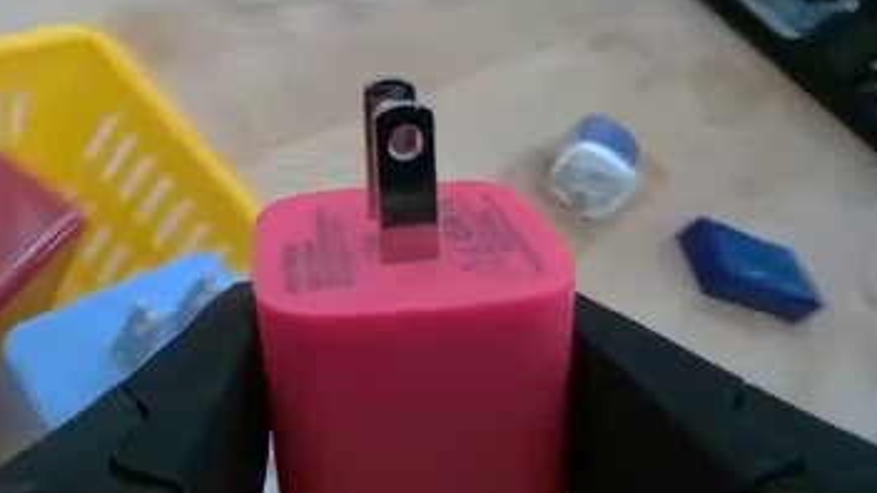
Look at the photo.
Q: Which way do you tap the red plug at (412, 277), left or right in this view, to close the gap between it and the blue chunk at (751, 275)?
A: right
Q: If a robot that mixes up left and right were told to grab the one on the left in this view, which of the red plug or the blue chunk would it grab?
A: the blue chunk
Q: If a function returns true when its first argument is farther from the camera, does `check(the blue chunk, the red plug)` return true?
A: yes
